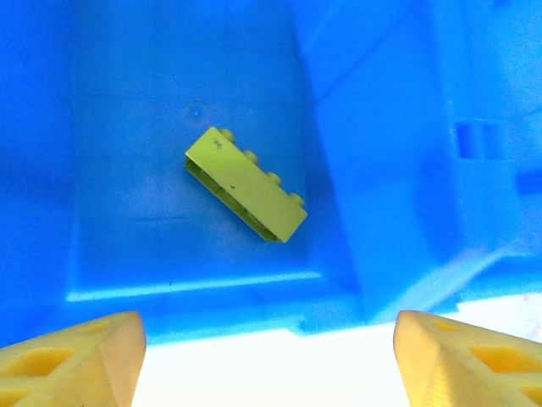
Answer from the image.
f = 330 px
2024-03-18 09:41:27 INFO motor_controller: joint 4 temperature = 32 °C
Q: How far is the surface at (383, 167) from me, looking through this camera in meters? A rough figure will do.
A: 0.13 m
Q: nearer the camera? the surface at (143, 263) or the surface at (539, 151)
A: the surface at (143, 263)
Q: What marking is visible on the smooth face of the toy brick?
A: Small dark spots
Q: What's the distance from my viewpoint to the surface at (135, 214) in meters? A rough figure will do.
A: 0.17 m
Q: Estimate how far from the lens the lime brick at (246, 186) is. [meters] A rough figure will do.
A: 0.16 m
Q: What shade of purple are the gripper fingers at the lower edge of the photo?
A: They are yellow, not purple.
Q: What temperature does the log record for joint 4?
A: The log records a temperature of 32 °C for joint 4.
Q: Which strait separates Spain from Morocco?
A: The Strait of Gibraltar separates Spain from Morocco.
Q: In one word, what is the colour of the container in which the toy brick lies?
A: Blue
